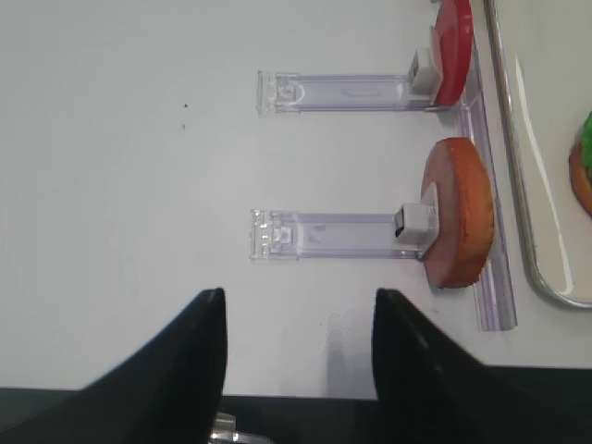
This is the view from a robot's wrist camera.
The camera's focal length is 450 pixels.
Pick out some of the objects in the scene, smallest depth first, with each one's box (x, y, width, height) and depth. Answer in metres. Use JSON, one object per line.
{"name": "brown toy bun", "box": [422, 138, 72, 150], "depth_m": 0.253}
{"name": "clear plastic rail", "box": [452, 44, 66, 287], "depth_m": 0.324}
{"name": "clear plastic rail", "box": [251, 210, 166, 49], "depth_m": 0.345}
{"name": "clear plastic rail", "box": [257, 71, 186, 44], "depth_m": 0.389}

